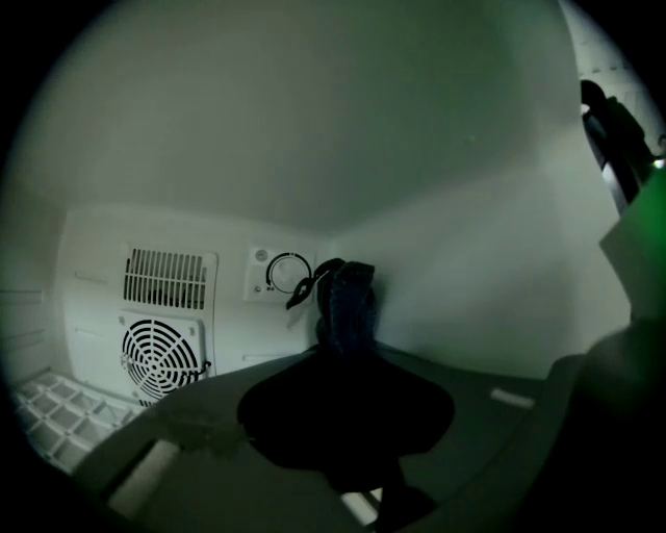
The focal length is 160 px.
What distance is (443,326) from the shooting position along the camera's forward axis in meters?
0.070

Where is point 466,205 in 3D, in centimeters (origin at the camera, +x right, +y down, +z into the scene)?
(6.3, -3.3, 6.2)

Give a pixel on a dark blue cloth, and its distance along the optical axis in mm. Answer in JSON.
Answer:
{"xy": [347, 303], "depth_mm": 94}

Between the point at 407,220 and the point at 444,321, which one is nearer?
the point at 444,321

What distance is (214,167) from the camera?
0.066 meters

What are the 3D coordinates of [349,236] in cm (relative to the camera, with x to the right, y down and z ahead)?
(1.0, -3.5, 15.2)

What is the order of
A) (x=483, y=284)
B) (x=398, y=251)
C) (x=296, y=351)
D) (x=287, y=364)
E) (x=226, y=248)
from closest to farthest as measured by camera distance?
(x=483, y=284) → (x=287, y=364) → (x=398, y=251) → (x=226, y=248) → (x=296, y=351)

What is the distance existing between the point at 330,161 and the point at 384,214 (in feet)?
0.188

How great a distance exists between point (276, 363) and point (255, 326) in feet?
0.215

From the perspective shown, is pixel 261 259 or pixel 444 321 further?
pixel 261 259

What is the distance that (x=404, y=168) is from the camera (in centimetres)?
6.8

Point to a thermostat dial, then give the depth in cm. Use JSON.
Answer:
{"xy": [286, 274], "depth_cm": 14.8}

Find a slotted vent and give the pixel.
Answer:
(170, 278)

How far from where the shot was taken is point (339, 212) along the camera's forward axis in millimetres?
119

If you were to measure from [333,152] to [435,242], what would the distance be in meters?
0.070

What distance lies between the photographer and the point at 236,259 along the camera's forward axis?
0.416ft

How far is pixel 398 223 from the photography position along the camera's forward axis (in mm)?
101

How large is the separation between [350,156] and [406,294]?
8.3 centimetres

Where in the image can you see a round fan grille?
[155, 357]

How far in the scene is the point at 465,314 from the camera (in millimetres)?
61

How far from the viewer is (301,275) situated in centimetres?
15.4
